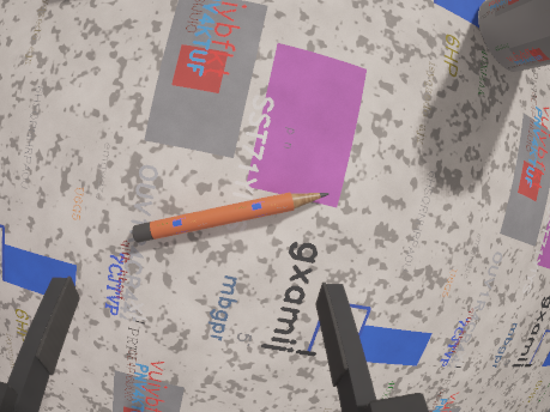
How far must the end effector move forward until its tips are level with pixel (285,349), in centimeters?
7.0 centimeters

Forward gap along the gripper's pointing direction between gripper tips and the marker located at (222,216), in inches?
4.3 inches

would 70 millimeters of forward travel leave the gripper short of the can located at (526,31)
yes

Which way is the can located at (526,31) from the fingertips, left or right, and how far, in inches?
9.4 inches right

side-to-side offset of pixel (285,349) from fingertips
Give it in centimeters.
6.1 centimeters right

